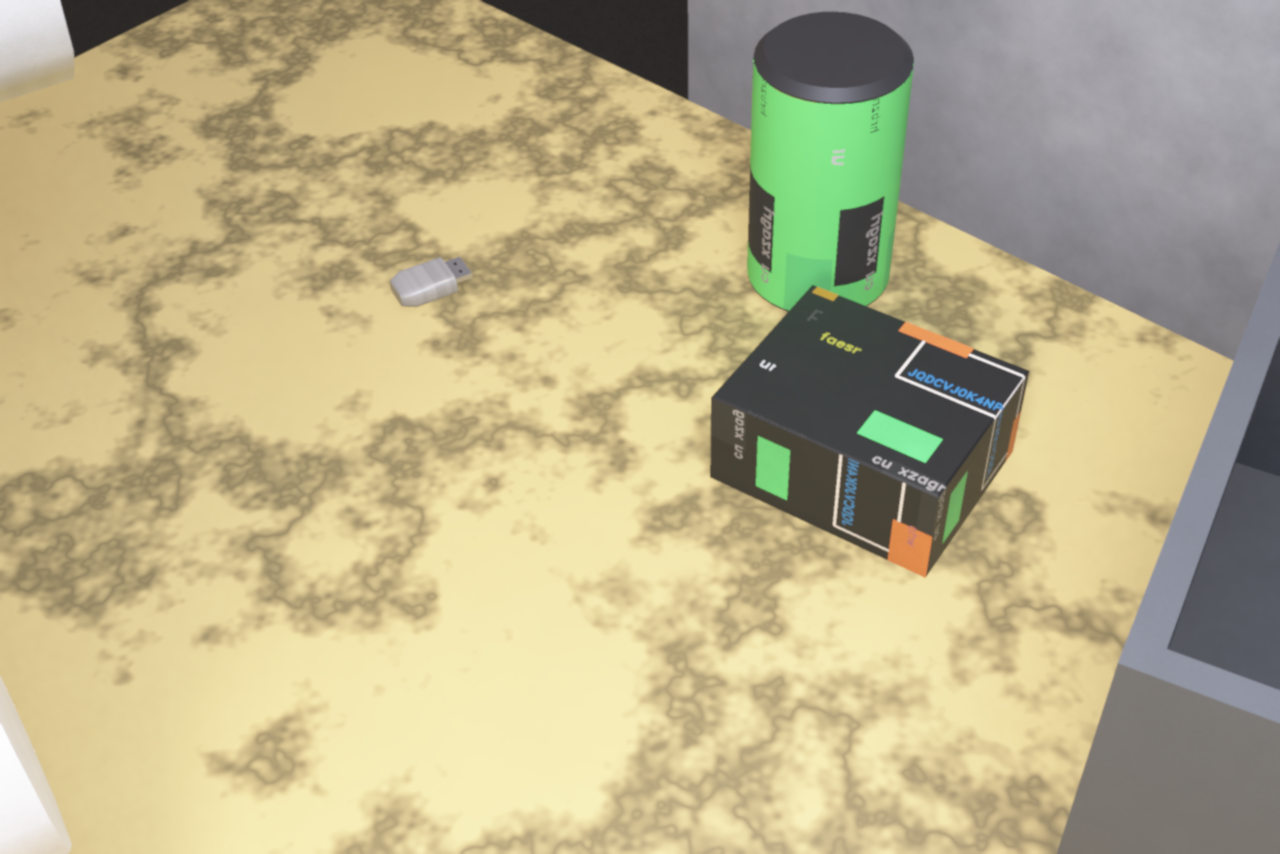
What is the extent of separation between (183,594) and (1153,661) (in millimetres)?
410

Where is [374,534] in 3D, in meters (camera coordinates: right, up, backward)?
(-0.106, -0.043, -0.631)

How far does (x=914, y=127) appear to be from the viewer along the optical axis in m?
1.224

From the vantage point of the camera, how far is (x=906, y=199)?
50.13 inches

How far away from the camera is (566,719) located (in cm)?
56.7

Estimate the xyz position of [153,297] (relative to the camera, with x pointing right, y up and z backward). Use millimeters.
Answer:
(-228, 61, -737)

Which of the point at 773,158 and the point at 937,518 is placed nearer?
the point at 937,518

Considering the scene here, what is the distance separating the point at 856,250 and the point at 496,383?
167 millimetres

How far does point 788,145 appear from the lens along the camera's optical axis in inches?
25.60

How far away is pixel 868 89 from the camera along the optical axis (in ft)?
2.065

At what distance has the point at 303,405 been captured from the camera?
684mm

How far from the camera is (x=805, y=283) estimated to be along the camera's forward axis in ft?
2.286

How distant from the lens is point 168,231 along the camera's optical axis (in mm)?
772

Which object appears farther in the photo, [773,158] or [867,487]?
[773,158]

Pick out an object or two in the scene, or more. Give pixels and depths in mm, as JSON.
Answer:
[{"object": "can", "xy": [826, 156], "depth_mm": 647}]

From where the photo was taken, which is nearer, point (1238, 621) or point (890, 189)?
point (1238, 621)

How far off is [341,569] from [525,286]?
0.181 meters

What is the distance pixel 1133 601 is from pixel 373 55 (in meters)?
0.516
